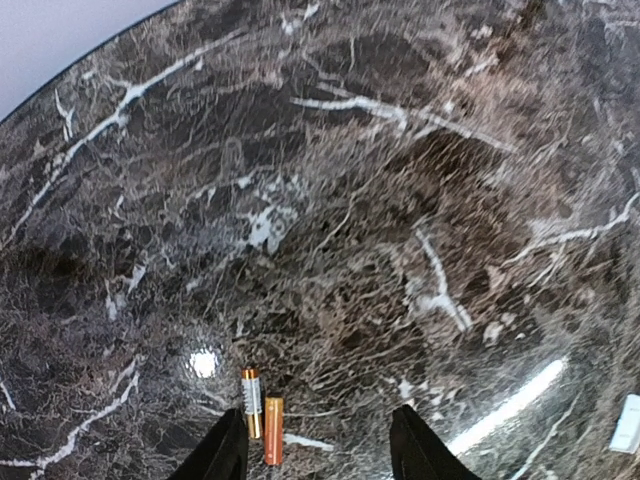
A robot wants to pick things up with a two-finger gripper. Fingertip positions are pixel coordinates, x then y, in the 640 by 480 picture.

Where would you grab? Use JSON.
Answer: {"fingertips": [[242, 420], [303, 406]]}

